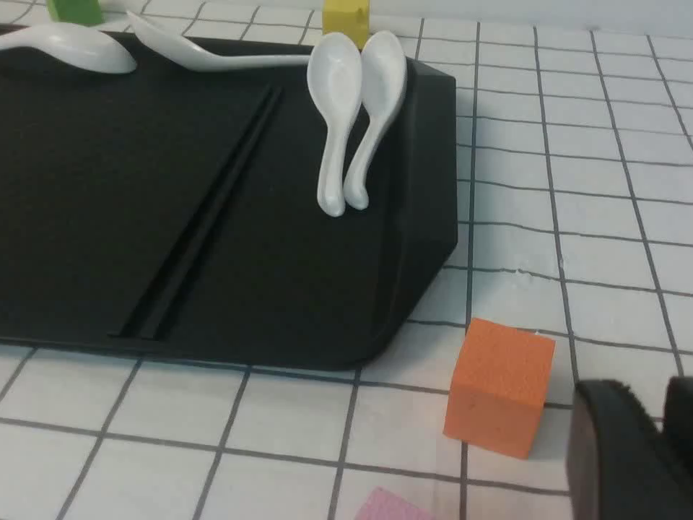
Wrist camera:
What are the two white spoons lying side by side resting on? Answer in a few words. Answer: The black tray
The surface at (x=473, y=185) and the point at (x=498, y=393): distance? No need to be exact. Use a full sentence. Answer: distance from the surface at (x=473, y=185) to the point at (x=498, y=393) is roughly 18 cm
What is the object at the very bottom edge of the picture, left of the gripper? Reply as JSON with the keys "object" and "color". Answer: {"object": "block", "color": "pink"}
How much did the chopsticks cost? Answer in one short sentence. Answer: The photo doesn't show what the chopsticks cost, so I can't tell.
